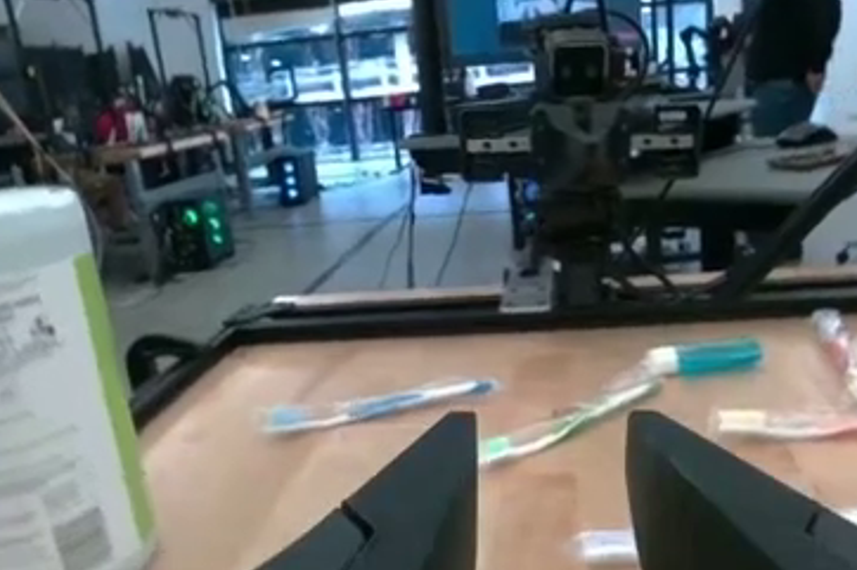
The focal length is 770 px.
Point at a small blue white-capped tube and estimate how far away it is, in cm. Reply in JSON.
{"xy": [704, 358], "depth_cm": 62.7}
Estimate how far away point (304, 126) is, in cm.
564.5
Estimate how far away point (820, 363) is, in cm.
62.4
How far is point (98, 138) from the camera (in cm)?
457.6
